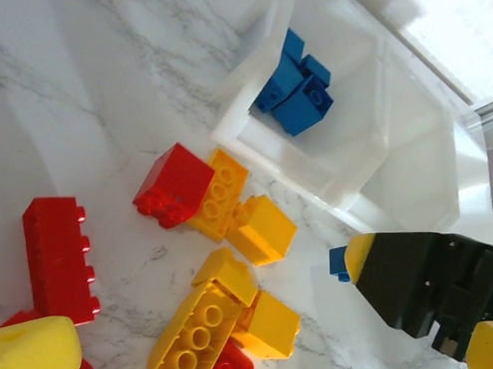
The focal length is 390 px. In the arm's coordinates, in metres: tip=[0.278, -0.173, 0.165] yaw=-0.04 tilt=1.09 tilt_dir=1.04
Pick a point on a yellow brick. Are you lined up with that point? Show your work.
Yellow brick: pixel (185, 353)
Going straight down, the gripper lands at: (77, 354)
Gap right in the image ≈ 0.054 m
Gap up in the image ≈ 0.002 m
Image right, in the arm's axes = (cos(yaw), sin(yaw)) = (cos(-0.04), sin(-0.04)) = (0.999, -0.040)
Image up, in the arm's axes = (-sin(yaw), cos(yaw)) = (0.040, 0.999)
Move = gap right * image right + gap up * image up = 0.054 * (0.999, -0.040) + 0.002 * (0.040, 0.999) = (0.054, 0.000) m
Target = tip + move = (0.278, -0.173) + (0.054, 0.000) = (0.332, -0.173) m
Length of the move = sqrt(0.054^2 + 0.000^2) = 0.054 m
Lined up (within 0.02 m)? 0.054 >= 0.02, so no
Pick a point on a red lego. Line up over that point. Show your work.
Red lego: pixel (170, 194)
Going straight down, the gripper lands at: (77, 354)
Gap right in the image ≈ 0.026 m
Gap up in the image ≈ 0.091 m
Image right, in the arm's axes = (cos(yaw), sin(yaw)) = (cos(-0.04), sin(-0.04)) = (0.999, -0.040)
Image up, in the arm's axes = (-sin(yaw), cos(yaw)) = (0.040, 0.999)
Move = gap right * image right + gap up * image up = 0.026 * (0.999, -0.040) + 0.091 * (0.040, 0.999) = (0.030, 0.090) m
Target = tip + move = (0.278, -0.173) + (0.030, 0.090) = (0.308, -0.083) m
Length of the move = sqrt(0.030^2 + 0.090^2) = 0.095 m
Lined up to begin with (within 0.02 m)? 0.095 >= 0.02, so no
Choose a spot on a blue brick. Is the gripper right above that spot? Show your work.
Blue brick: pixel (305, 108)
Going straight down, the gripper lands at: (77, 354)
Gap right in the image ≈ 0.137 m
Gap up in the image ≈ 0.206 m
Image right, in the arm's axes = (cos(yaw), sin(yaw)) = (cos(-0.04), sin(-0.04)) = (0.999, -0.040)
Image up, in the arm's axes = (-sin(yaw), cos(yaw)) = (0.040, 0.999)
Move = gap right * image right + gap up * image up = 0.137 * (0.999, -0.040) + 0.206 * (0.040, 0.999) = (0.145, 0.200) m
Target = tip + move = (0.278, -0.173) + (0.145, 0.200) = (0.423, 0.027) m
Length of the move = sqrt(0.145^2 + 0.200^2) = 0.247 m
Lined up (within 0.02 m)? 0.247 >= 0.02, so no
